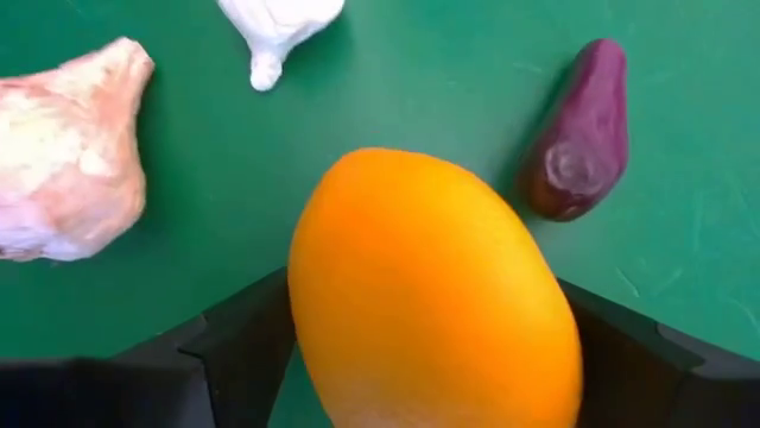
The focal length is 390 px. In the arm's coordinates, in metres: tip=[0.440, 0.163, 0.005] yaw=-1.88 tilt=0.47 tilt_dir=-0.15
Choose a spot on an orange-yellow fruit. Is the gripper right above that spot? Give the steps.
Orange-yellow fruit: at (436, 331)
Spot straight below the gripper: (419, 281)
Error right in the image ≈ 0.002 m
Error up in the image ≈ -0.006 m
Image right, in the arm's axes = (cos(yaw), sin(yaw)) = (cos(-1.88), sin(-1.88)) = (-0.304, -0.953)
Image up, in the arm's axes = (-sin(yaw), cos(yaw)) = (0.953, -0.304)
Move = error right × image right + error up × image up = 0.002 × (-0.304, -0.953) + (-0.006) × (0.953, -0.304) = (-0.006, 0.000) m
Target = tip + move = (0.440, 0.163) + (-0.006, 0.000) = (0.434, 0.163) m
Distance to move = √((-0.006)² + 0.000²) = 0.006 m
Lined up (within 0.02 m)? 0.006 < 0.02, so yes
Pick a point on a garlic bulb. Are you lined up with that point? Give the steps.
Garlic bulb: at (73, 178)
Spot straight below the gripper: (419, 281)
Error right in the image ≈ -0.078 m
Error up in the image ≈ 0.024 m
Image right, in the arm's axes = (cos(yaw), sin(yaw)) = (cos(-1.88), sin(-1.88)) = (-0.304, -0.953)
Image up, in the arm's axes = (-sin(yaw), cos(yaw)) = (0.953, -0.304)
Move = error right × image right + error up × image up = -0.078 × (-0.304, -0.953) + 0.024 × (0.953, -0.304) = (0.047, 0.067) m
Target = tip + move = (0.440, 0.163) + (0.047, 0.067) = (0.487, 0.230) m
Distance to move = √(0.047² + 0.067²) = 0.082 m
Lined up (within 0.02 m)? 0.082 ≥ 0.02, so no
